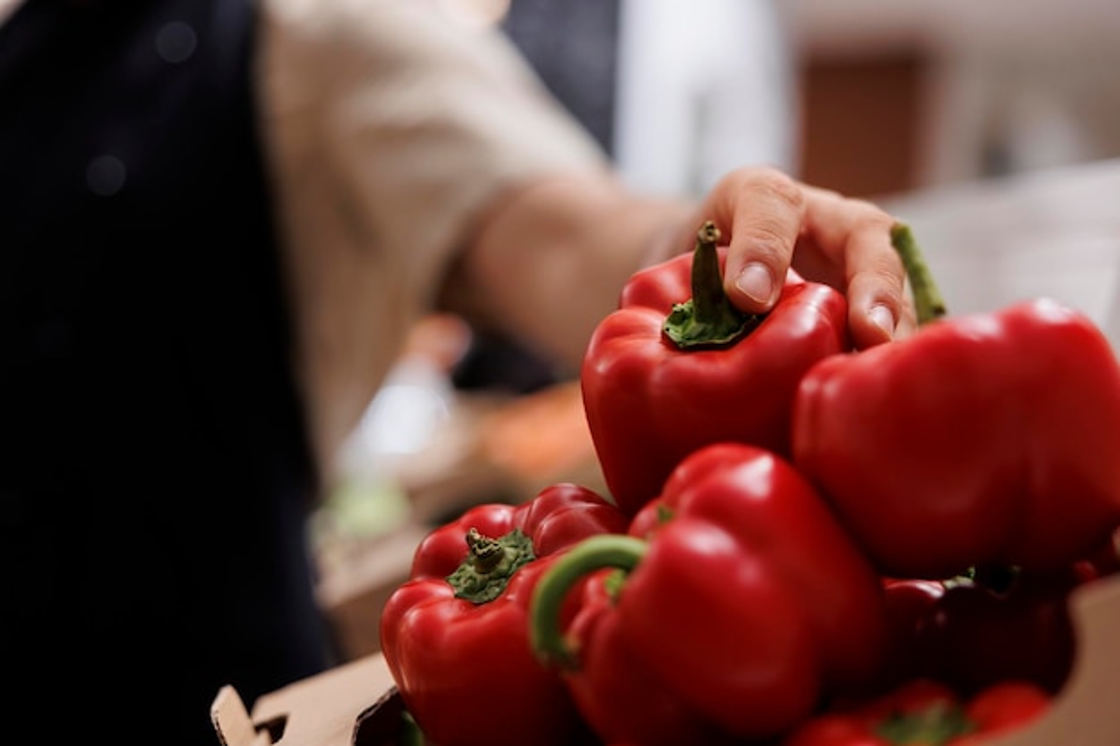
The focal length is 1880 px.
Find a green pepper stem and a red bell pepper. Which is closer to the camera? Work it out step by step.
Green pepper stem: at (566, 582), depth ~ 53.2 cm
Red bell pepper: at (698, 369), depth ~ 58.8 cm
Compare the depths: 53.2 < 58.8
Closer to the camera: green pepper stem
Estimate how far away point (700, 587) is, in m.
0.518
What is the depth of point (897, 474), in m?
0.543
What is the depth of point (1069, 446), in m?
0.555
